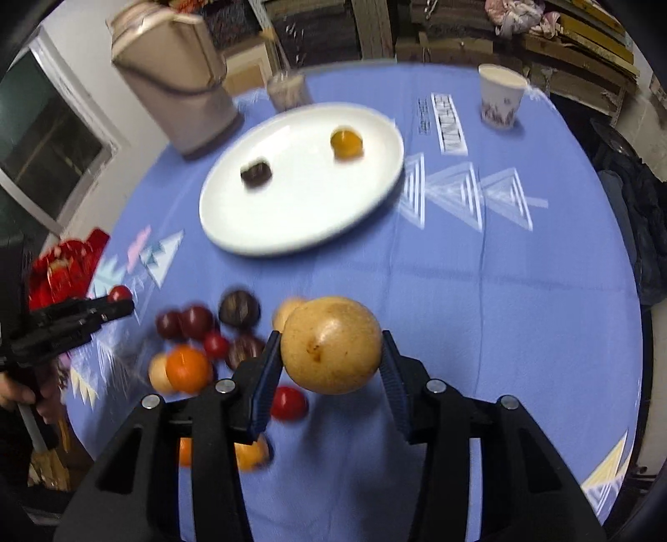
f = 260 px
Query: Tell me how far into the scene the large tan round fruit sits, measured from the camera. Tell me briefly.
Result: The large tan round fruit lies at roughly 9.5 cm from the camera.
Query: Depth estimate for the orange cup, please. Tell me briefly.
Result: I can't spot any orange cup.
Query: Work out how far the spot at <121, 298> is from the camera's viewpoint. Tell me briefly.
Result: In this image, the depth of the spot at <121, 298> is roughly 19.2 cm.
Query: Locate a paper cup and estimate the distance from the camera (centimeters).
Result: <500, 98>, 22.0 cm
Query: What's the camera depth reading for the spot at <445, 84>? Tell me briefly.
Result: Relative to the camera, the spot at <445, 84> sits at a depth of 34.0 cm.
